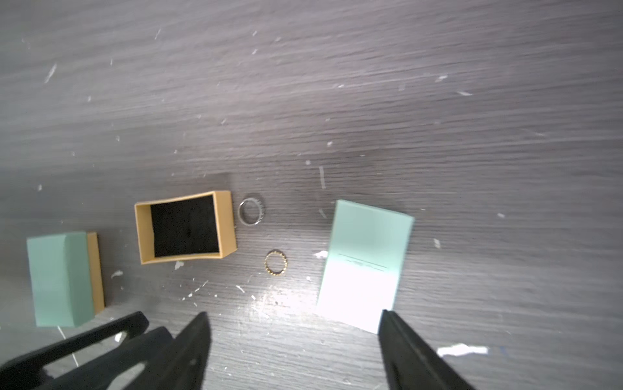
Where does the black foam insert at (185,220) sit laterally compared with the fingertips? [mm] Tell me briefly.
108mm left, roughly.
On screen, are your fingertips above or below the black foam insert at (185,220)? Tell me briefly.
The fingertips appear below the black foam insert at (185,220) in the picture.
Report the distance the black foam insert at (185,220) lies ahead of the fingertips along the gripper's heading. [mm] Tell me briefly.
Approx. 105mm.
